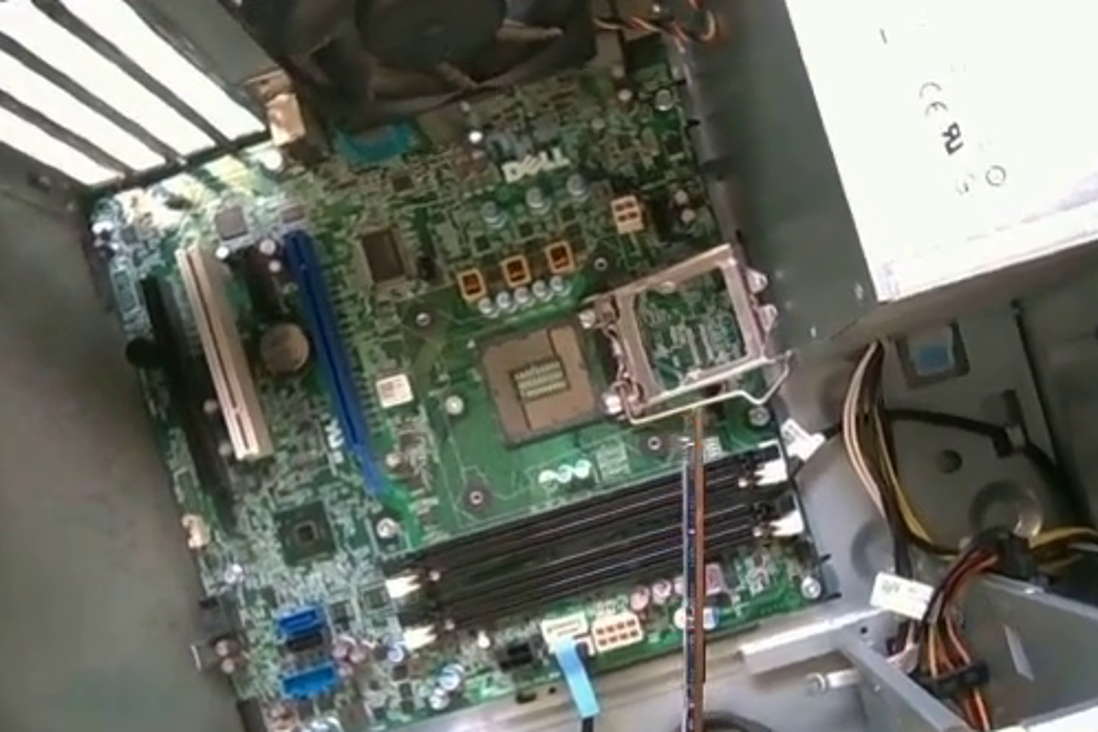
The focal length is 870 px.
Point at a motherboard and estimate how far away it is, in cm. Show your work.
Location: (433, 289)
Edge pixels: (173, 480), (761, 339)
Apparent size = √((761 - 173)² + (480 - 339)²) = 605 px
Actual size ≈ 24.3 cm
Distance = focal length × actual size / apparent size = 870 × 24.3 / 605 = 34.9 cm
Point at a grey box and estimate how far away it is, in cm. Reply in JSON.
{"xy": [962, 113], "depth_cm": 20.6}
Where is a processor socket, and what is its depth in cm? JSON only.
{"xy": [543, 364], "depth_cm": 34.9}
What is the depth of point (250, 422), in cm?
34.0
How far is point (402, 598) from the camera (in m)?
0.338
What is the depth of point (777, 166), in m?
0.266
